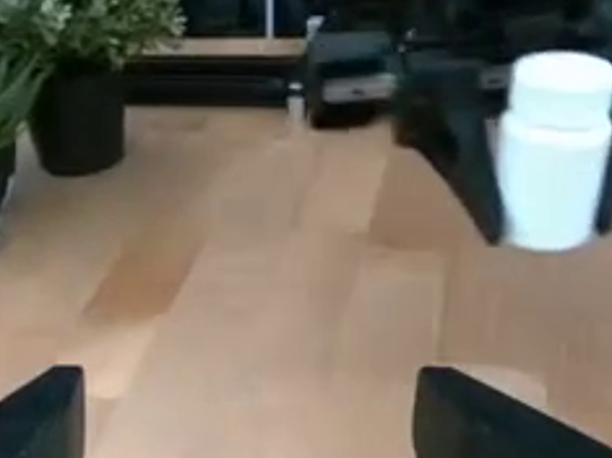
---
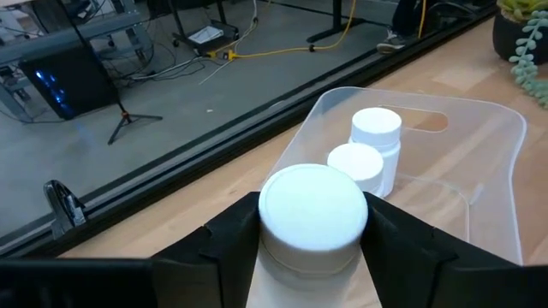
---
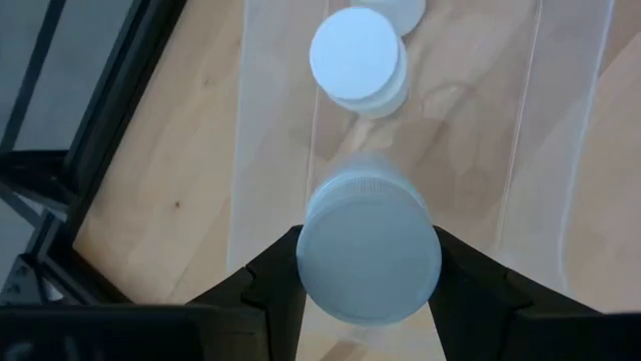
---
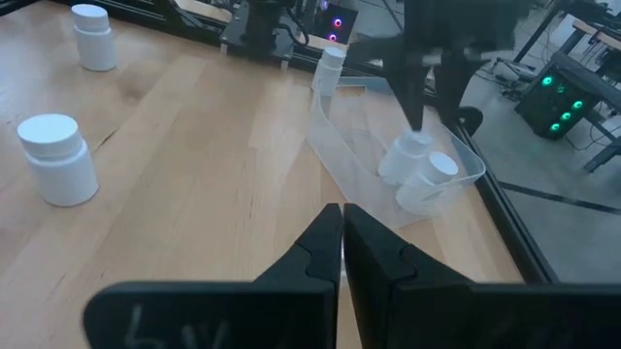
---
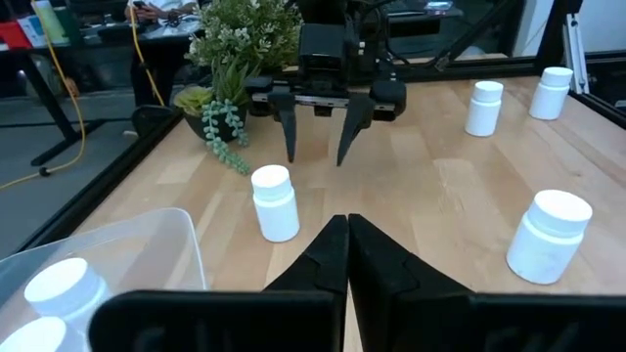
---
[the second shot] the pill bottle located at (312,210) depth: 0.09 metres
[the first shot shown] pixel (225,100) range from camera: 0.70 metres
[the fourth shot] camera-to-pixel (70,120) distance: 0.24 metres
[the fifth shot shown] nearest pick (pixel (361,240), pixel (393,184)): pixel (361,240)
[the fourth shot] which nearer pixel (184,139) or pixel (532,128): pixel (184,139)
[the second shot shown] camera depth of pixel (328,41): 2.73 metres
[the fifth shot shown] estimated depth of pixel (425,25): 0.93 metres
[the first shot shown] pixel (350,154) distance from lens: 0.62 metres
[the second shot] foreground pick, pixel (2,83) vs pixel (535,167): pixel (535,167)
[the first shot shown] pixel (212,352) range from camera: 0.42 metres
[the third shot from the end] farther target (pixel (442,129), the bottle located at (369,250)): pixel (442,129)
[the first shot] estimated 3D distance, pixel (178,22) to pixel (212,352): 0.23 metres
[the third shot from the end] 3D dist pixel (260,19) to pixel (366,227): 0.18 metres
